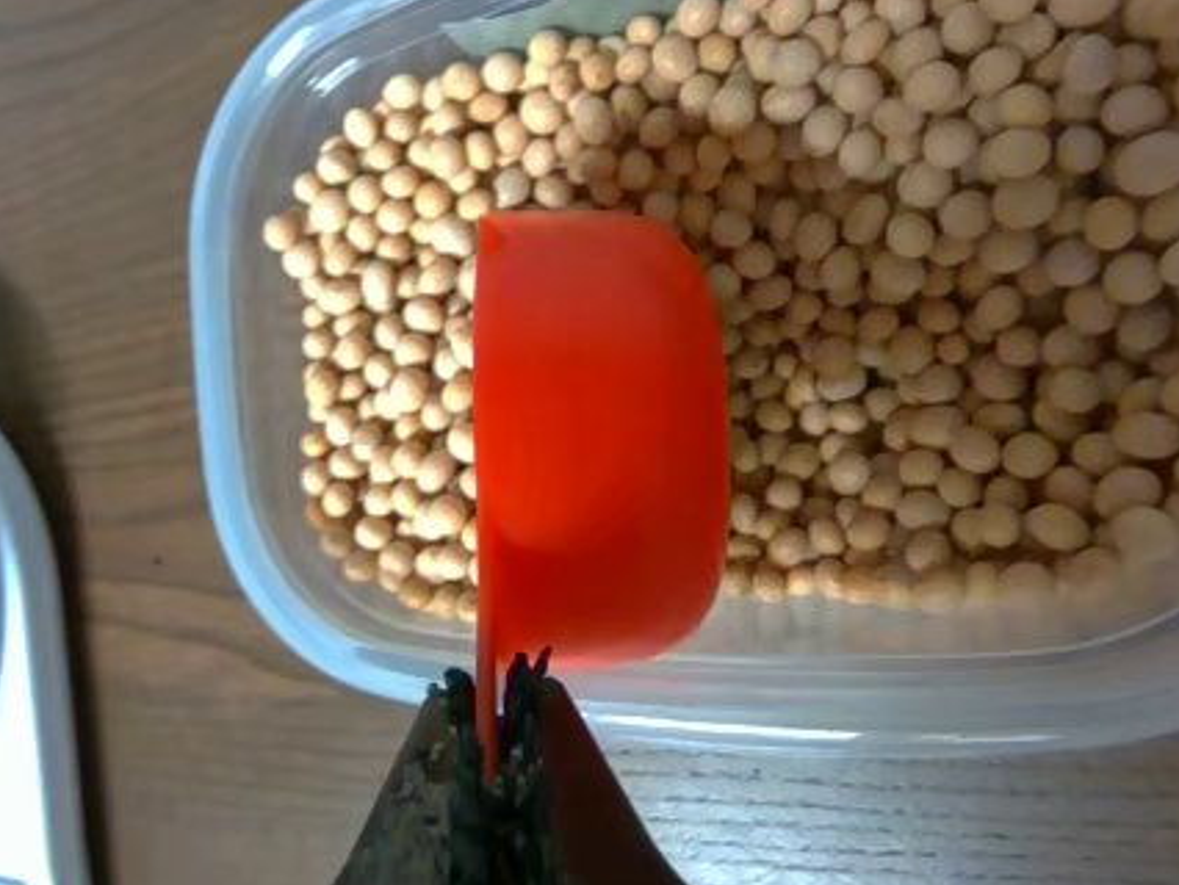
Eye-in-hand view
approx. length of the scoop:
60 millimeters
